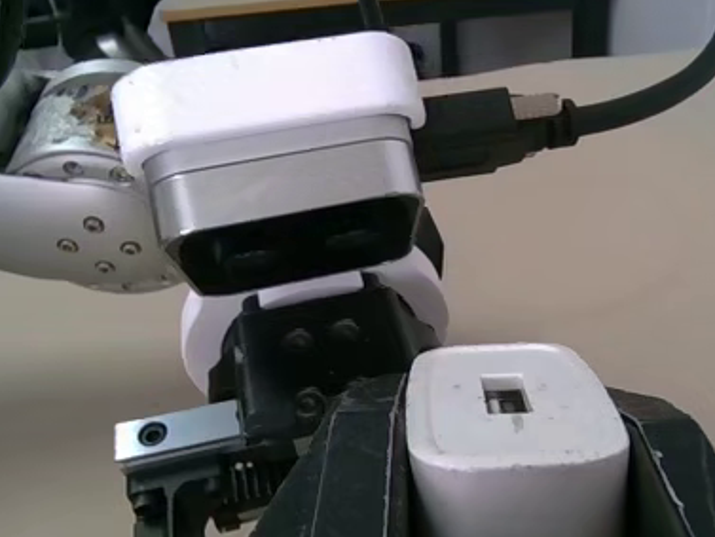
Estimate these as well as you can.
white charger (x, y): (x=513, y=498)
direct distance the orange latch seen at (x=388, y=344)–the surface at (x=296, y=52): Not in view
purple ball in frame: NO
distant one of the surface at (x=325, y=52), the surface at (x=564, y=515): The surface at (x=325, y=52)
